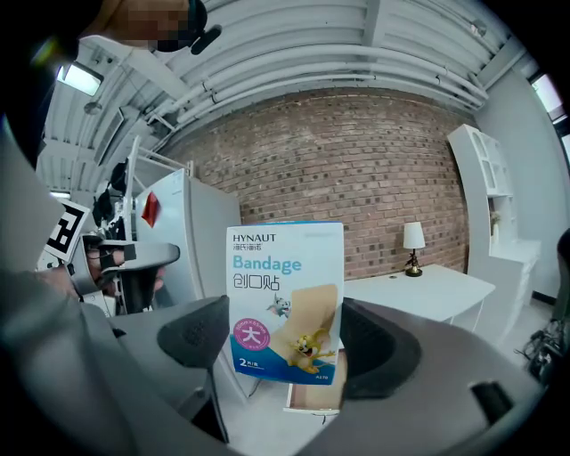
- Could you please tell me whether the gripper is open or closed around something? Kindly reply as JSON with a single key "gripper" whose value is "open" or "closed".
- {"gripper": "closed"}
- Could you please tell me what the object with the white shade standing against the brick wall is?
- It is a table lamp.
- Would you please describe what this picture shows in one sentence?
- A gripper holds up a box of bandages in a room with a brick wall, white furniture, a table lamp and exposed pipes along the ceiling.
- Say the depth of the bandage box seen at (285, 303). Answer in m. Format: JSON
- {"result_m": 0.077}
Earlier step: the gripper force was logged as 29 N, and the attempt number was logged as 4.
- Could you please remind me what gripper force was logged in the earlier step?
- It was 29 N.
